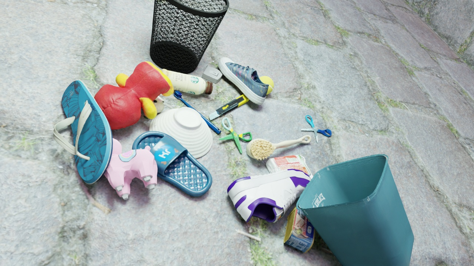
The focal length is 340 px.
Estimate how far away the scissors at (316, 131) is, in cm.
117.2
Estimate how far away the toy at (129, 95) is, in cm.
85.8
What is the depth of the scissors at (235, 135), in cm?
99.1
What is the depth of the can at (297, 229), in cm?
83.1
